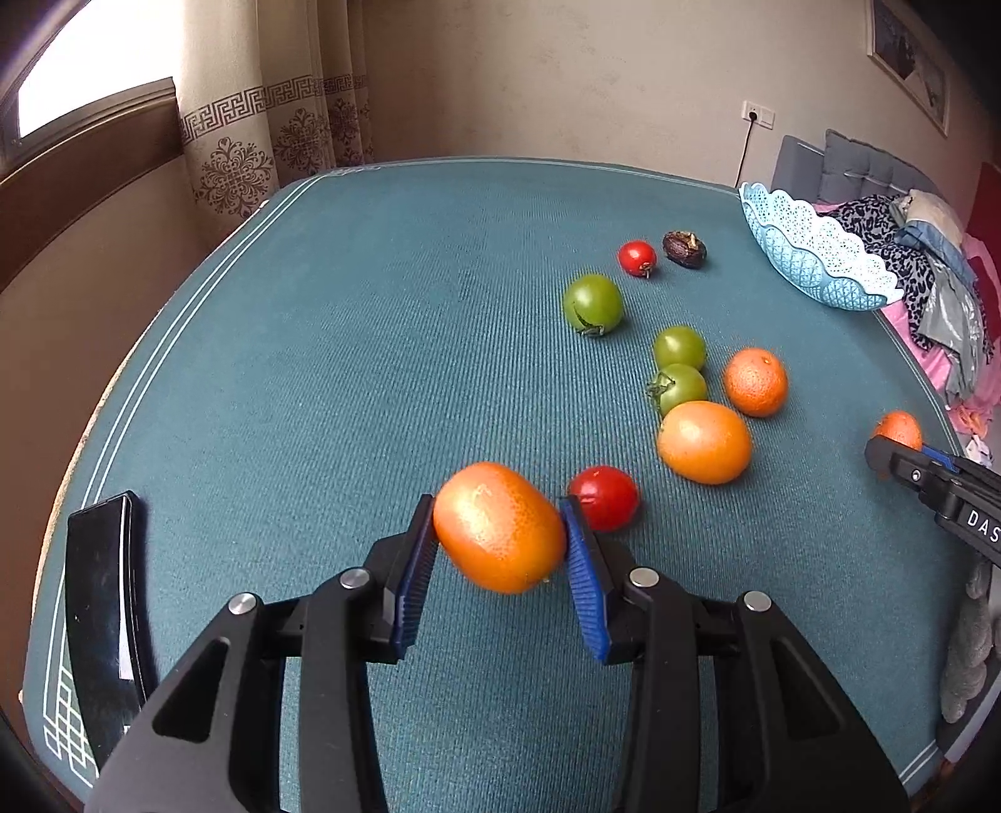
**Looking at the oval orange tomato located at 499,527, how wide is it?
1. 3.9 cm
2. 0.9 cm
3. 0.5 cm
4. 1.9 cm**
1

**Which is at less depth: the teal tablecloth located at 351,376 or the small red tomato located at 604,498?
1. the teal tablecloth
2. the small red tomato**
2

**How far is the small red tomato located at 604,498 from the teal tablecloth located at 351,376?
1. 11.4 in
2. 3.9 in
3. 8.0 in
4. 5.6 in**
4

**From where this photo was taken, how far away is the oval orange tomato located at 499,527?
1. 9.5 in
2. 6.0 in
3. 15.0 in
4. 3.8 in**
4

